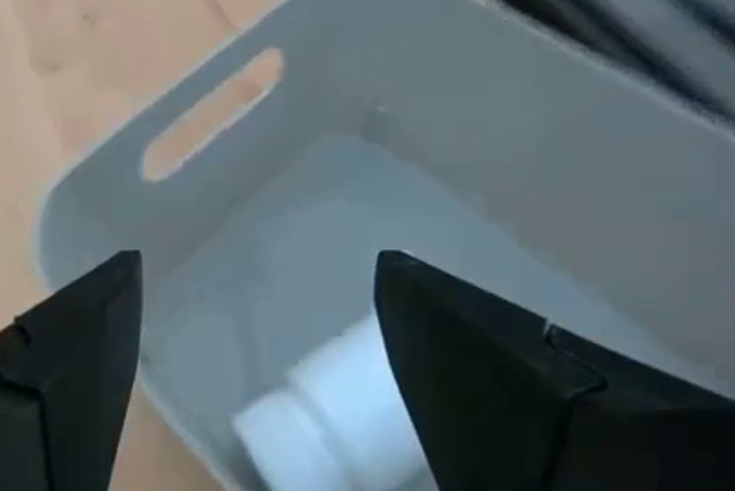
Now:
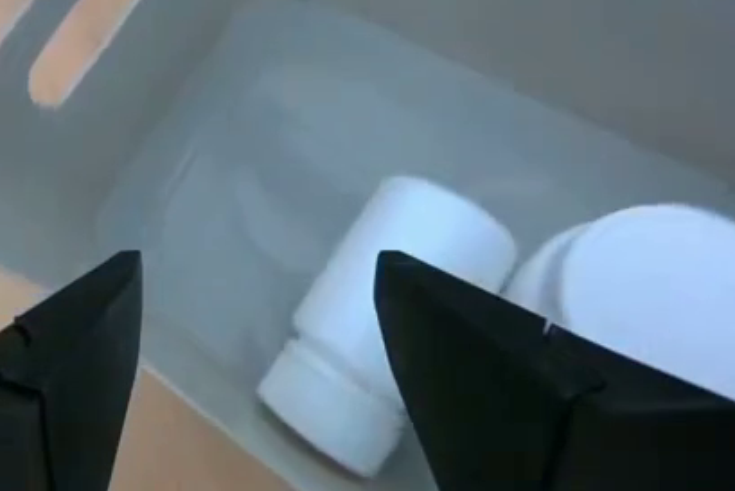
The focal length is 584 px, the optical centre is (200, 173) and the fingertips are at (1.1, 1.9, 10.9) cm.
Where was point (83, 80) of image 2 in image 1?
[184, 165]
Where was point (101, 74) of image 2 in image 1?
[200, 164]
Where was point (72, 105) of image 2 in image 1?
[169, 184]
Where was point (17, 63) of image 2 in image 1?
[141, 137]
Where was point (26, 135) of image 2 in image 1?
[127, 199]
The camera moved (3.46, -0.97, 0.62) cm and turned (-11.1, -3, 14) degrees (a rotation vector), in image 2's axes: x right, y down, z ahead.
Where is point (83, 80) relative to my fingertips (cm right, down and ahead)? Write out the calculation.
Match in image 1: (184, 165)
Lens distortion: small
Corrected for the turn = (184, 165) rotated by (11.1, 3, -14) degrees = (199, 52)
Shift in x = 199 - 83 = 116 px
Pixels from centre = 199 - 200 = -1 px
Depth = (focal length · move right - pixels from centre · move ahead) / shift = (584 · 3.46 - (-1) · 0.62) / 116 = (2020.64 - (-0.62)) / 116 = 2021.26 / 116 = 17.4 cm
Right of the camera = (x - centre x) · depth / focal length = (83 - 200) · 17.4 / 584 = -3.5 cm
Down from the camera = (y - centre y) · depth / focal length = (80 - 173) · 17.4 / 584 = -2.8 cm
Offset = (right, down, depth) - fingertips = (-3.5, -2.8, 17.4) - (1.1, 1.9, 10.9) = (-4.6, -4.7, 6.5) cm
Would closing now pinch that exact spot? no
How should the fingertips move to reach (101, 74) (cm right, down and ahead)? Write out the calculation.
Match in image 1: (200, 164)
Lens distortion: small
Corrected for the turn = (200, 164) rotated by (11.1, 3, -14) degrees = (214, 47)
Shift in x = 214 - 101 = 113 px
Pixels from centre = 214 - 200 = 14 px
Depth = (focal length · move right - pixels from centre · move ahead) / shift = (584 · 3.46 - 14 · 0.62) / 113 = (2020.64 - 8.68) / 113 = 2011.96 / 113 = 17.8 cm
Right of the camera = (x - centre x) · depth / focal length = (101 - 200) · 17.8 / 584 = -3.0 cm
Down from the camera = (y - centre y) · depth / focal length = (74 - 173) · 17.8 / 584 = -3.0 cm
Offset = (right, down, depth) - fingertips = (-3.0, -3.0, 17.8) - (1.1, 1.9, 10.9) = (-4.1, -4.9, 6.9) cm
Would closing now pinch that exact spot? no
